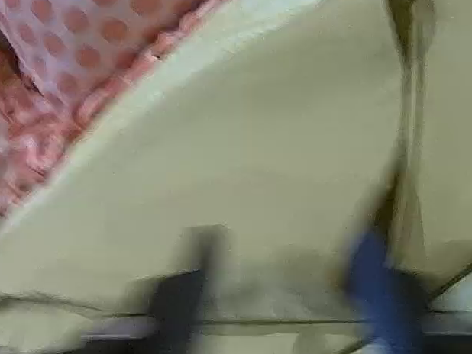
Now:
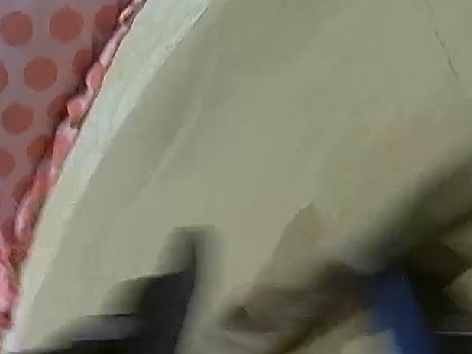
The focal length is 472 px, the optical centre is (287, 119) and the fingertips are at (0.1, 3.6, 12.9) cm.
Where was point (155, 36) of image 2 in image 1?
[236, 23]
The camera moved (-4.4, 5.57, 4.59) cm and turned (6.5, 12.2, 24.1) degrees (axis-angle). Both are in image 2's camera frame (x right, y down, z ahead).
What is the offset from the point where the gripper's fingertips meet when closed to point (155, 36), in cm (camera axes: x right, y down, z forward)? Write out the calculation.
Same point in image 1: (236, 23)
Lens distortion: small
With the camera's turn undone = (236, 23) rotated by (-6.5, -12.2, -24.1) degrees = (109, 124)
Disparity in y = 124 - 36 = 88 px
Pixels from centre = 124 - 119 = 5 px
Depth = (focal length * move down - pixels from centre * move ahead) / disparity = (472 * 5.57 - 5 * 4.59) / 88 = (2629.04 - 22.95) / 88 = 2606.09 / 88 = 29.6 cm
Right of the camera: about -8.7 cm
Down from the camera: about -5.4 cm
Offset = (right, down, depth) - fingertips = (-8.7, -5.4, 29.6) - (0.1, 3.6, 12.9) = (-8.8, -9.0, 16.7) cm
Is that point where the fingertips would close? no
